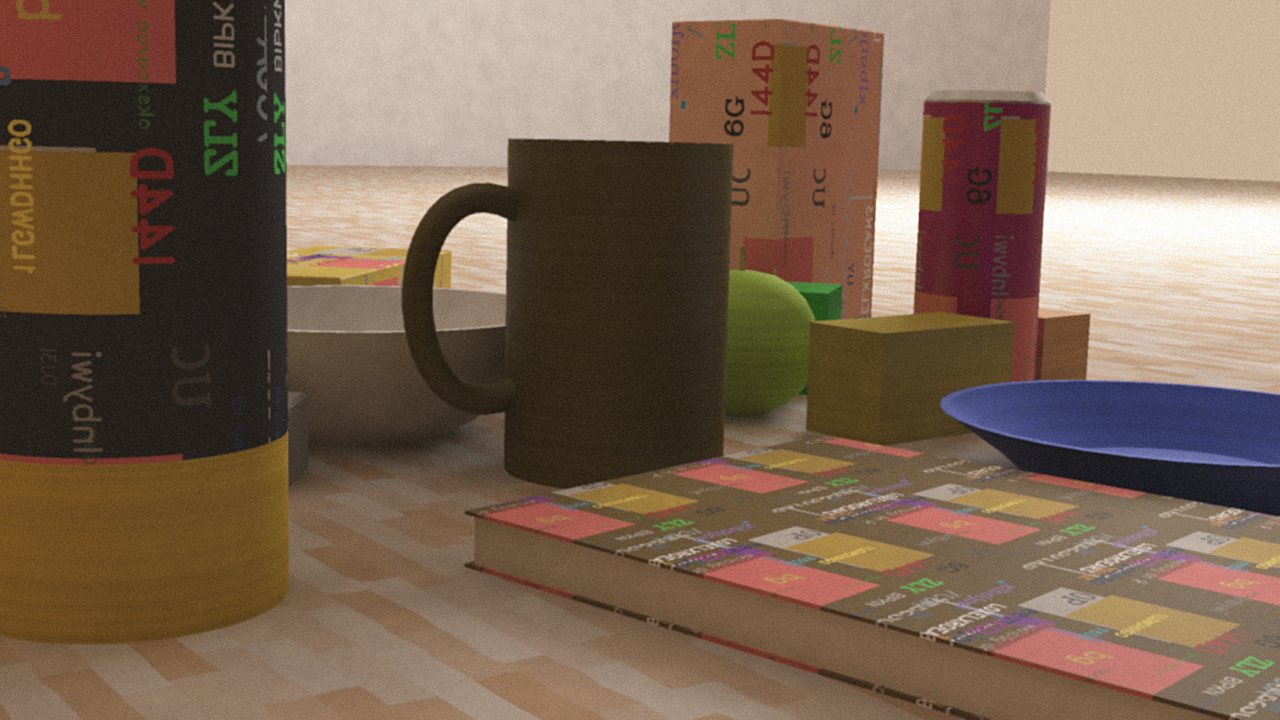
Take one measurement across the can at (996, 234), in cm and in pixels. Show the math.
Real size ≈ 5.2 cm
Edge pixels: (917, 231), (1042, 237)
Size in the image = √((1042 - 917)² + (237 - 231)²) = 125 px
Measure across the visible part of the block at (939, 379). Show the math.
Real size ≈ 8.4 cm
Edge pixels: (808, 379), (1011, 379)
Size in the image = 1011 - 808 = 203 px
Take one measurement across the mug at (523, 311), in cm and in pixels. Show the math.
Real size ≈ 10.5 cm
Edge pixels: (402, 308), (727, 318)
Size in the image = √((727 - 402)² + (318 - 308)²) = 325 px
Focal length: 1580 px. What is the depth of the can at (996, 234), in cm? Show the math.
Depth = focal length × real size / size in the image = 1580 × 5.2 / 125 = 65.7 cm
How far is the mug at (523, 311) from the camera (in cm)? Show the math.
Depth = focal length × real size / size in the image = 1580 × 10.5 / 325 = 51.0 cm
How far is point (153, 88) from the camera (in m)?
0.332
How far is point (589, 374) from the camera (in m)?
0.497
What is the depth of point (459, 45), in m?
4.530
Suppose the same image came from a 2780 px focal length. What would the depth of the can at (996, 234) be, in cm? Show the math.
Depth = focal length × real size / size in the image = 2780 × 5.2 / 125 = 115.6 cm
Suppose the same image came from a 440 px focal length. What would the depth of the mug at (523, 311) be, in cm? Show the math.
Depth = focal length × real size / size in the image = 440 × 10.5 / 325 = 14.2 cm
